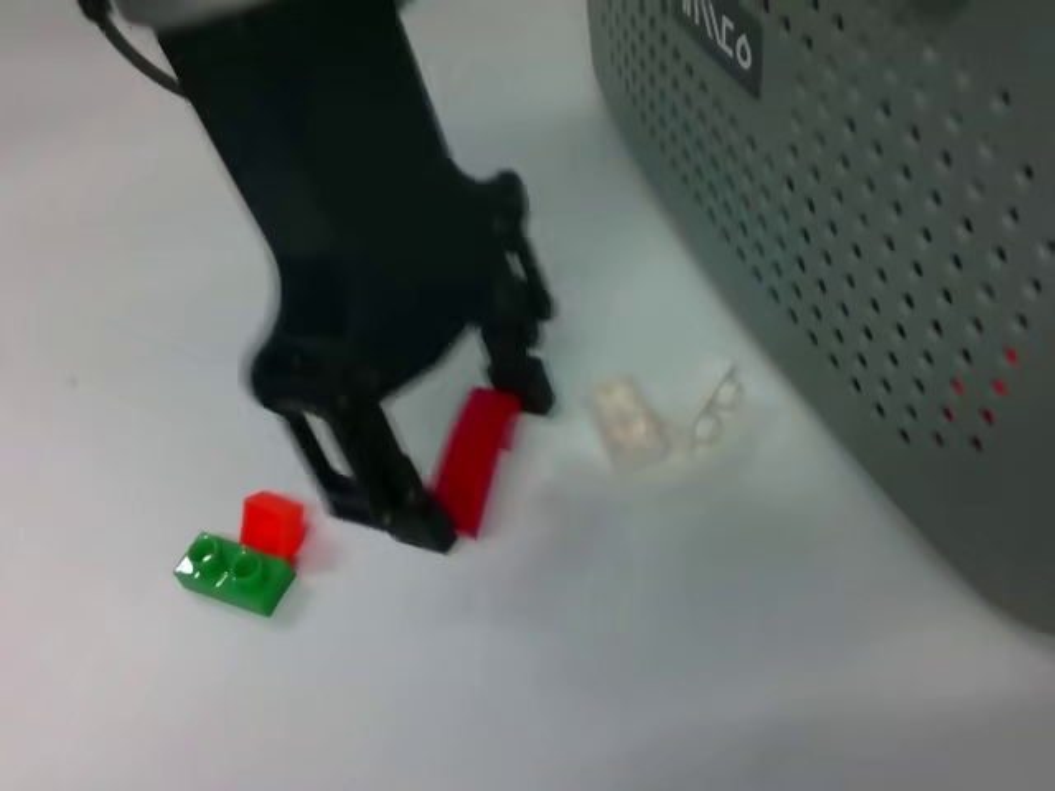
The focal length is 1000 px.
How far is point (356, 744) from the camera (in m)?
0.268
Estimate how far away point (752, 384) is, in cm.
32.6
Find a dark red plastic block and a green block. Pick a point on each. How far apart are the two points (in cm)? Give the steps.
Dark red plastic block: at (482, 435), depth ≈ 30.8 cm
Green block: at (221, 569), depth ≈ 29.7 cm
Offset across the image ≈ 8.6 cm
Depth offset = 30.8 - 29.7 = 1.1 cm
Total distance = √(offset across the image² + depth offset²) = √(8.6² + 1.1²) = 8.7 cm
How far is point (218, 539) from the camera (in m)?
0.302
